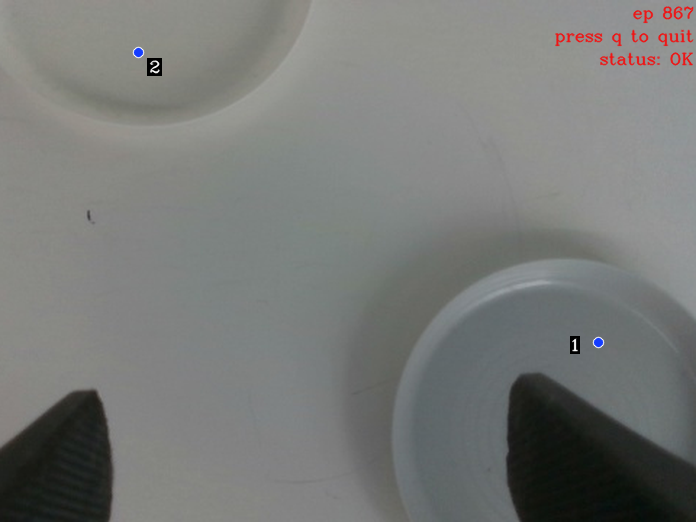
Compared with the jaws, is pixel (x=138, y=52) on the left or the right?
left
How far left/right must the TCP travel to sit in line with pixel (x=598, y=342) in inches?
6.2 right
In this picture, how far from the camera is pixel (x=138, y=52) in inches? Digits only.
14.2
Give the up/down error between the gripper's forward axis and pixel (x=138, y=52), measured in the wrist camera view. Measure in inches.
2.0 up
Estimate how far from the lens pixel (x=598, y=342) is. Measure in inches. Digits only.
13.7
